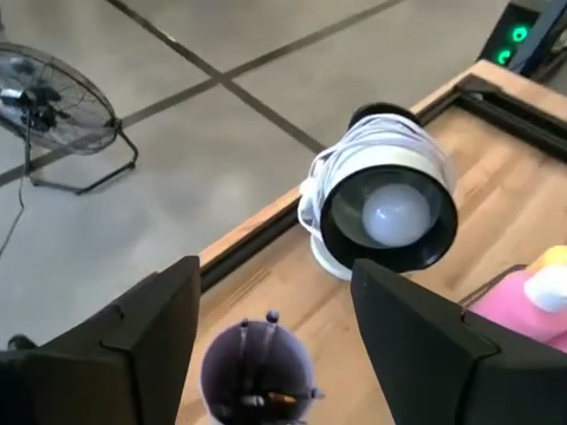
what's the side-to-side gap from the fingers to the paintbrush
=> 0.013 meters right
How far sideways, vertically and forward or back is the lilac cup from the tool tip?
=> 0.000 meters left, 0.137 meters down, 0.113 meters forward
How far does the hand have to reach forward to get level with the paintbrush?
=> approx. 0.096 meters
